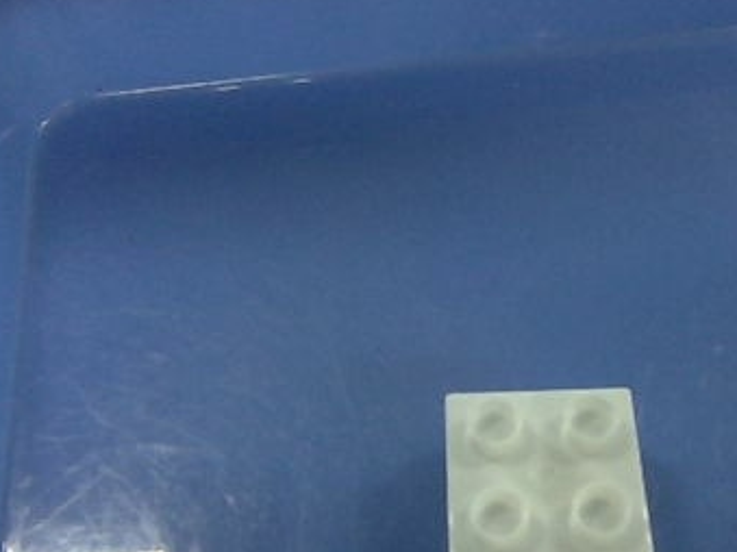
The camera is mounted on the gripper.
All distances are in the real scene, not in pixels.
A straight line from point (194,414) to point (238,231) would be 1.7 inches long.
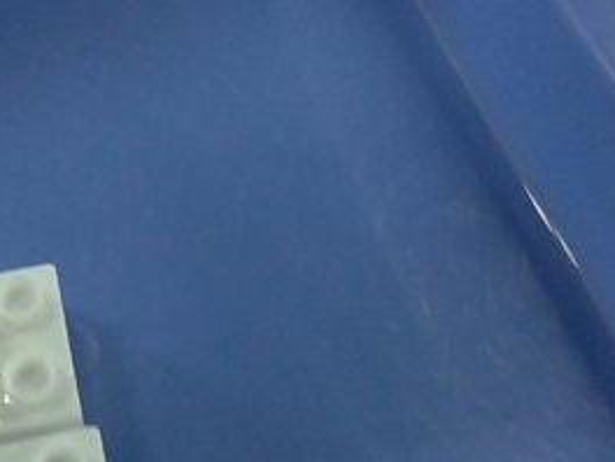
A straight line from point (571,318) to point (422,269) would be 1.2 inches long.
